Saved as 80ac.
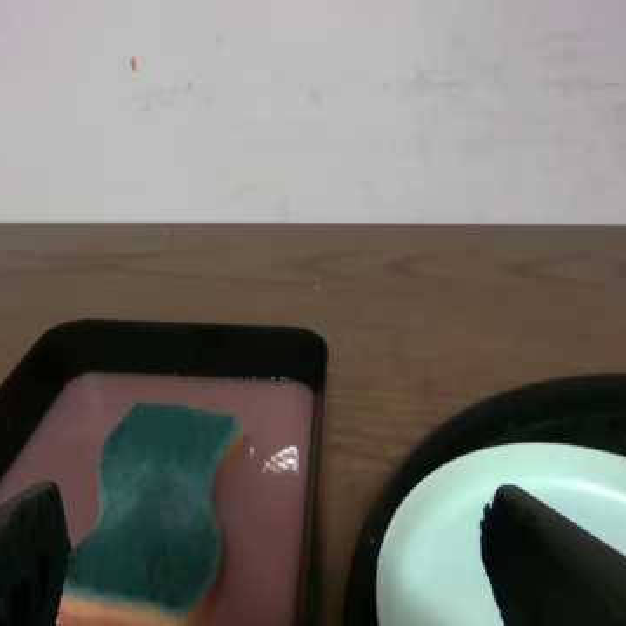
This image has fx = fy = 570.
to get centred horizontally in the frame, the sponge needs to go right.
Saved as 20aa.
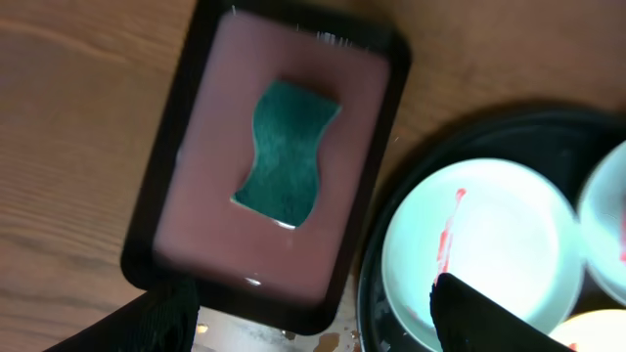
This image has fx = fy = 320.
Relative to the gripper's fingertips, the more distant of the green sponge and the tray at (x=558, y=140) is the tray.
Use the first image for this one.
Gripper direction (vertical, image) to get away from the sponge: up.
